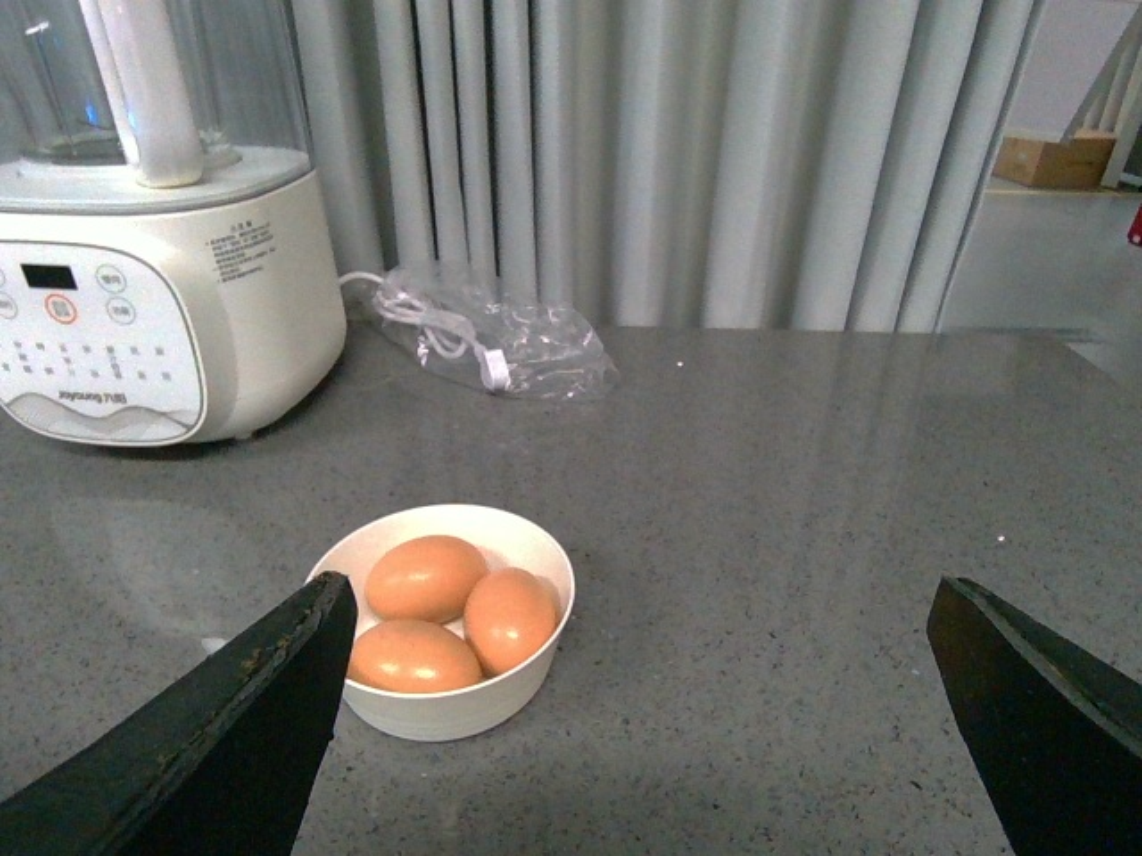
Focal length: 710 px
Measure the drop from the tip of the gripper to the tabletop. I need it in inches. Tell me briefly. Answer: I'd estimate 7.4 inches.
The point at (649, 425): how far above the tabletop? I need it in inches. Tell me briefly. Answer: It's 0.0 inches up.
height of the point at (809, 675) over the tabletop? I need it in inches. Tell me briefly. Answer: It's 0.0 inches up.
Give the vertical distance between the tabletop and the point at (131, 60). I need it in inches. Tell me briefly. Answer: It's 9.6 inches up.
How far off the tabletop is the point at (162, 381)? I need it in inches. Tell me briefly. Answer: It's 2.7 inches up.
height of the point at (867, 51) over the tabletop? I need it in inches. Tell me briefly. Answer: It's 9.6 inches up.
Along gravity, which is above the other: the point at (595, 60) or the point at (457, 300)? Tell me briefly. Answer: It's the point at (595, 60).
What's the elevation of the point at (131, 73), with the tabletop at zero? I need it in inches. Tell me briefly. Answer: Its height is 9.3 inches.
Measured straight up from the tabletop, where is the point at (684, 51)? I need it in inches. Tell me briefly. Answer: It's 9.5 inches up.
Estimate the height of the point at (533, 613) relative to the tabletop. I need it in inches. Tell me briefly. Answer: Its height is 1.6 inches.
